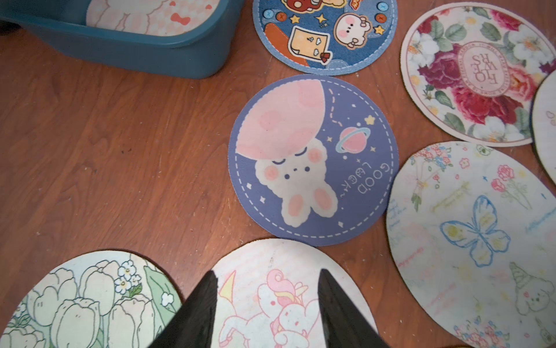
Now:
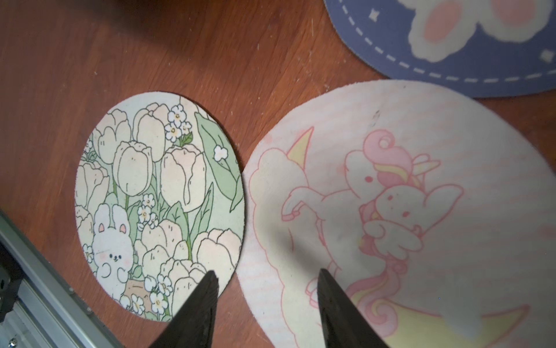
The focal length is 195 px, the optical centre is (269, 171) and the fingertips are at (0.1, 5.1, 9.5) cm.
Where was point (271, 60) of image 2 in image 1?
[204, 223]
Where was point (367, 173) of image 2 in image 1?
[271, 299]
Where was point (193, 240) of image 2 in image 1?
out of view
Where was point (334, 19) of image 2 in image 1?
[240, 200]
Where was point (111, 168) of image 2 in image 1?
[49, 330]
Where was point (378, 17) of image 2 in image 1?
[264, 201]
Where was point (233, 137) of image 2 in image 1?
[177, 283]
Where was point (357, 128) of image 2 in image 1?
[262, 269]
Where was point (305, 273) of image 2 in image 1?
out of view
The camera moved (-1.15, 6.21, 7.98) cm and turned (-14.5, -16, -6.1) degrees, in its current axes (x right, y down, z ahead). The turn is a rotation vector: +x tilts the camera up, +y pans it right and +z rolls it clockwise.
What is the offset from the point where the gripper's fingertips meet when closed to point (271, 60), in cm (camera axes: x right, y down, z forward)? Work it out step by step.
Same point in image 1: (204, 223)
Lens distortion: small, but non-square pixels can throw off triangulation
Estimated depth ~ 12.9 cm
Right of the camera ~ 0.1 cm
Down from the camera ~ -6.8 cm
Offset = (right, down, depth) - fingertips = (0.1, -6.8, 12.9) - (0.1, 5.1, 9.5) = (0.0, -11.9, 3.4) cm
Would the fingertips close on that exact spot? no
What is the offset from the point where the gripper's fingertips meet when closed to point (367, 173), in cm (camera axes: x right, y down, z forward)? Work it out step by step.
Same point in image 1: (271, 299)
Lens distortion: small, but non-square pixels can throw off triangulation
Estimated depth ~ 11.3 cm
Right of the camera = (x - centre x) * depth / focal length = (367 - 269) * 11.3 / 195 = 5.7 cm
Down from the camera = (y - centre y) * depth / focal length = (173 - 171) * 11.3 / 195 = 0.1 cm
Offset = (right, down, depth) - fingertips = (5.7, 0.1, 11.3) - (0.1, 5.1, 9.5) = (5.6, -5.0, 1.8) cm
Would the fingertips close on that exact spot? no
